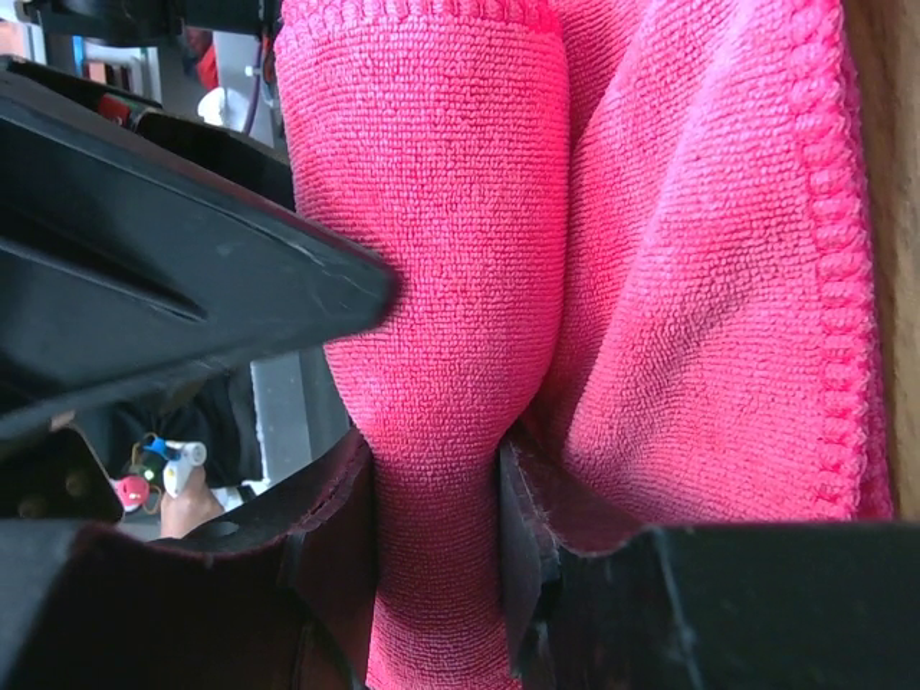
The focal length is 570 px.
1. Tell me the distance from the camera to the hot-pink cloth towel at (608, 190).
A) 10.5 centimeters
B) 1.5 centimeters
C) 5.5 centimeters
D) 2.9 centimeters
A
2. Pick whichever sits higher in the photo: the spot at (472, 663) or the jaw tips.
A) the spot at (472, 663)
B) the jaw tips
B
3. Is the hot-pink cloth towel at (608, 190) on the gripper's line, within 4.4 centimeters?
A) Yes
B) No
B
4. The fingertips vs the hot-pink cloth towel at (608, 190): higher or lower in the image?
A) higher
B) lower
B
